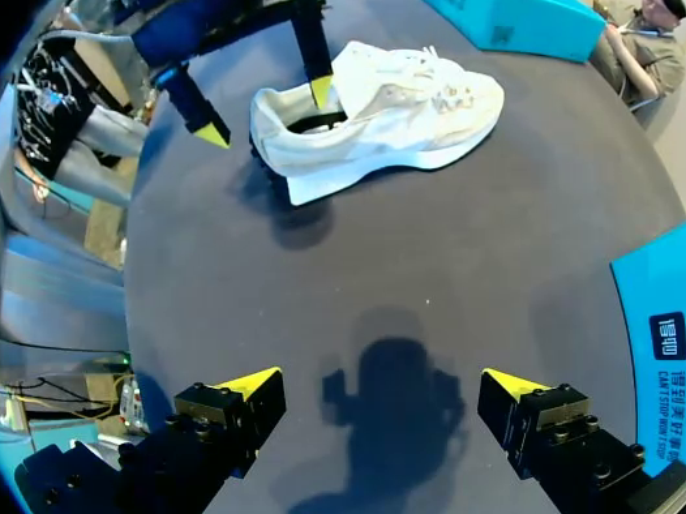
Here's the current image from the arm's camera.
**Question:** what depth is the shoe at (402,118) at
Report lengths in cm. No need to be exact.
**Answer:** about 22 cm

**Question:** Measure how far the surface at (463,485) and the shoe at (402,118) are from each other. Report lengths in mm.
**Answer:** about 363 mm

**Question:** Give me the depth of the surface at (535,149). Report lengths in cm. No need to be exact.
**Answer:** about 27 cm

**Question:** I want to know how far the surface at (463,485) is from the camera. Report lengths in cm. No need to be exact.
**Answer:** about 19 cm

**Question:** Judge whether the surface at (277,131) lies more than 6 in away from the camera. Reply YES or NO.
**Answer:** YES

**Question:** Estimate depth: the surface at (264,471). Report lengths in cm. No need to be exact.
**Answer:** about 22 cm

